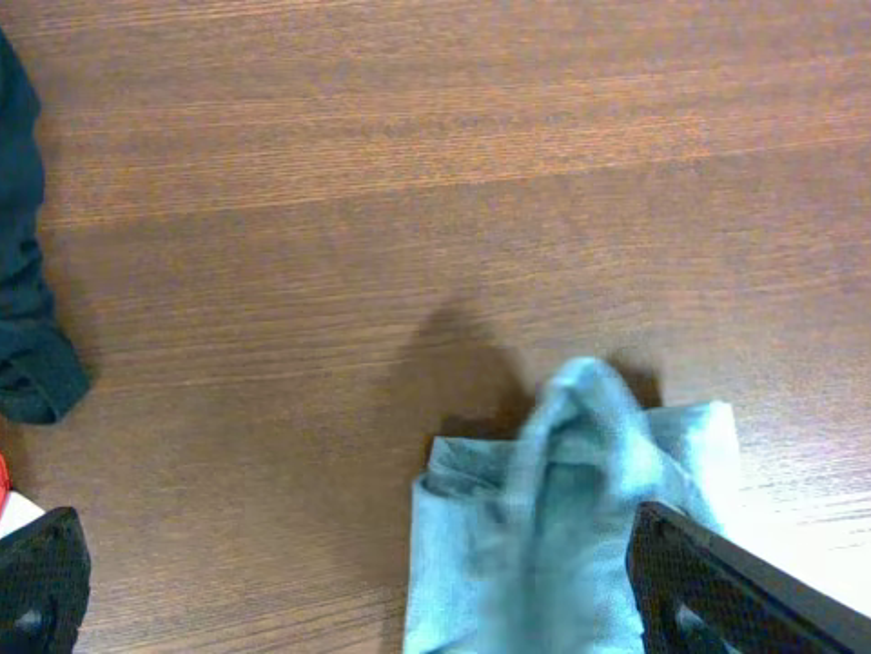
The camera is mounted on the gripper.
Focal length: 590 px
Operator: How much further along its pointing direction must the tool tip go to reach the level of the cloth at (x=528, y=500) (inches)? Leave out the unit.
Robot: 7.9
Operator: Which way should I jog the tool to line it up with the cloth at (x=528, y=500), left or right?
Robot: right
